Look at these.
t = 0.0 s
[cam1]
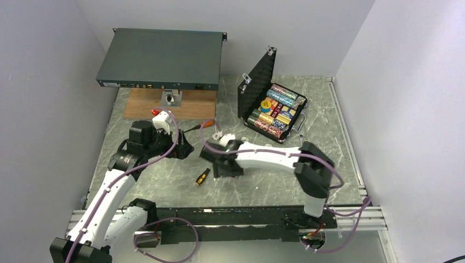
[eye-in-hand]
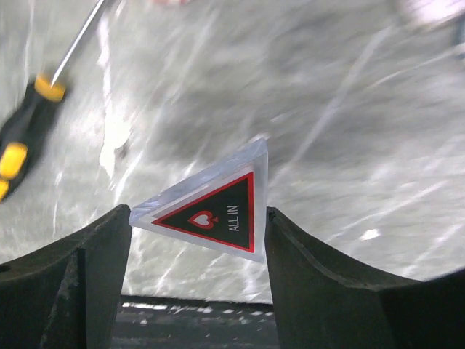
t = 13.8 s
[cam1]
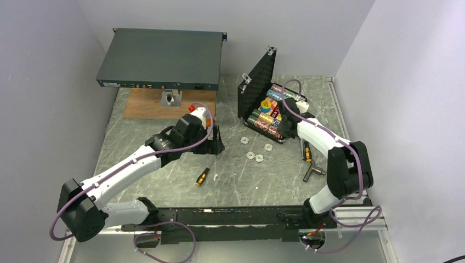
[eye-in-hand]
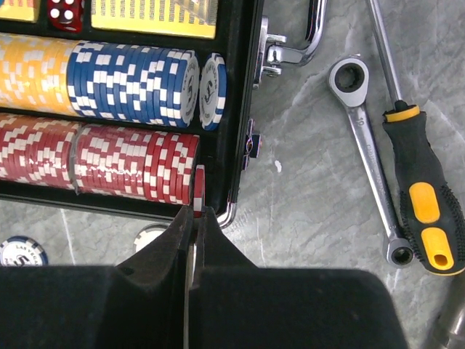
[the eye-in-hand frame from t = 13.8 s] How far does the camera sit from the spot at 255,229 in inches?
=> 8.6
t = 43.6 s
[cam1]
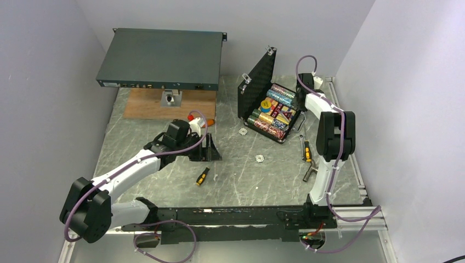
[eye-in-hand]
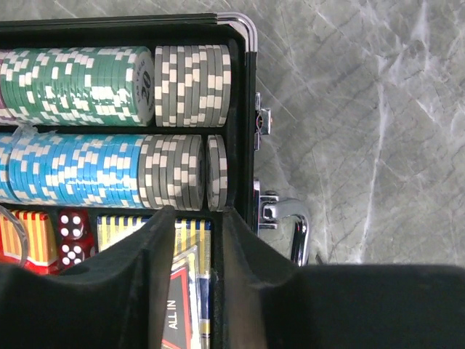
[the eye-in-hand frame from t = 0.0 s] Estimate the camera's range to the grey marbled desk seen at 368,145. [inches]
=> 7.4
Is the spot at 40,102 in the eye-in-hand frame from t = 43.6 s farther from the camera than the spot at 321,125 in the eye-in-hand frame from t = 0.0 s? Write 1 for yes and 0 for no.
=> 0
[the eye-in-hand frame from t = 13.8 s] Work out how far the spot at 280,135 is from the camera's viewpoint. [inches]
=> 7.8
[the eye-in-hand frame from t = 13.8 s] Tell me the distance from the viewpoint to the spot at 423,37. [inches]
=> 7.1
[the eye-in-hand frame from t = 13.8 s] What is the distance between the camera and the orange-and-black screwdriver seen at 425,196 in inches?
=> 7.1
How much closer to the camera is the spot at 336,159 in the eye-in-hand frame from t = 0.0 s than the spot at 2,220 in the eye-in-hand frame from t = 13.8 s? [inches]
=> 1.3
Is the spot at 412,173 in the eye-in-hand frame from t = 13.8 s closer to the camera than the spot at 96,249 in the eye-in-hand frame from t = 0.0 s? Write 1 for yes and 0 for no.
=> 0
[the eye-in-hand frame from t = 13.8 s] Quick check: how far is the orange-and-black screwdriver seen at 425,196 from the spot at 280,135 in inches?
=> 3.4
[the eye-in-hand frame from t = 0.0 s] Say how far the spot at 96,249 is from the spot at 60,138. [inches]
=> 4.1
